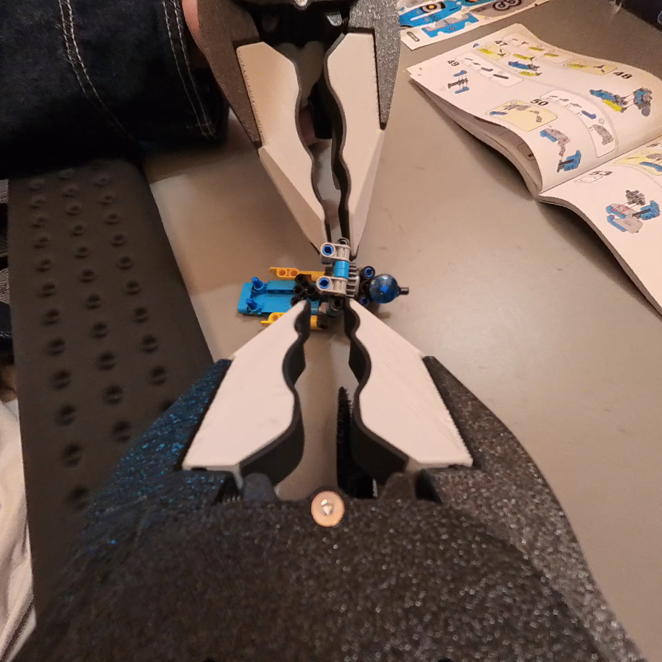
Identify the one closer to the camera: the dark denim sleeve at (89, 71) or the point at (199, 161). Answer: The dark denim sleeve at (89, 71) is nearer the lens.
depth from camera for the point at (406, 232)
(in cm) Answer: About 20.7 cm.
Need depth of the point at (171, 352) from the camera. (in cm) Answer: I'd estimate 16.3 cm.
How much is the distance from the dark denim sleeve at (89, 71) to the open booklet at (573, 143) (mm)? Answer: Just about 335 mm.
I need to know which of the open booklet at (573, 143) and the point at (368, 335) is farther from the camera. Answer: The open booklet at (573, 143) is the farther one.
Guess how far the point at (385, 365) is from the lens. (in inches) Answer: Close to 3.6 in.
